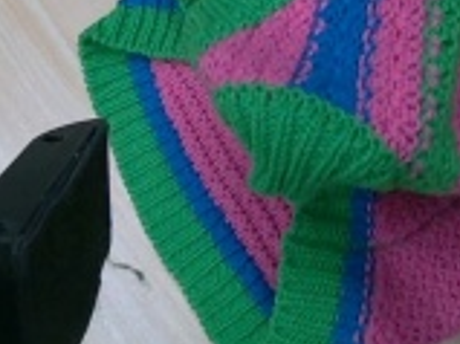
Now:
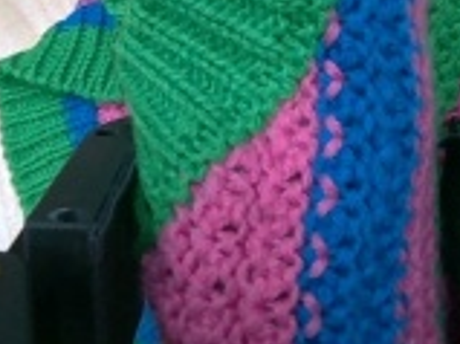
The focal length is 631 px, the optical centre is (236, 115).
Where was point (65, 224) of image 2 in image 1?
on the gripper
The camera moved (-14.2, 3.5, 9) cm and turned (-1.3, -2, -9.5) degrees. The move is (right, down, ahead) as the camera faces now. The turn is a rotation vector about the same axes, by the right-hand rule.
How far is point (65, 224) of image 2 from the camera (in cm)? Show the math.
Match in image 1: it moves with the camera, so can't triangulate
Depth ≈ 6.7 cm
